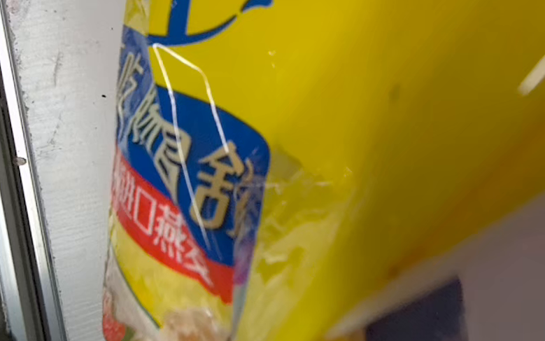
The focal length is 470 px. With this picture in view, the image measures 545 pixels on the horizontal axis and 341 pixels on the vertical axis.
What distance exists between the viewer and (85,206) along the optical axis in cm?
32.7

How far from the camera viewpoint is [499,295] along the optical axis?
378mm

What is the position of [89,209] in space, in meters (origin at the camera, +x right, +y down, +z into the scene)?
(-0.121, 0.021, 0.327)

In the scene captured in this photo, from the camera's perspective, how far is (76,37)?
308mm

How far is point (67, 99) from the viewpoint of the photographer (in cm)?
31.4

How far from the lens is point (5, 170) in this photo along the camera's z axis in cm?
31.8

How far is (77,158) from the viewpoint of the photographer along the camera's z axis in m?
0.321

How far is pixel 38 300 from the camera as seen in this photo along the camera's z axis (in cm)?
33.4

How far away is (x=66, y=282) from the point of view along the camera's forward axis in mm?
334

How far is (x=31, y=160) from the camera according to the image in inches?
12.56
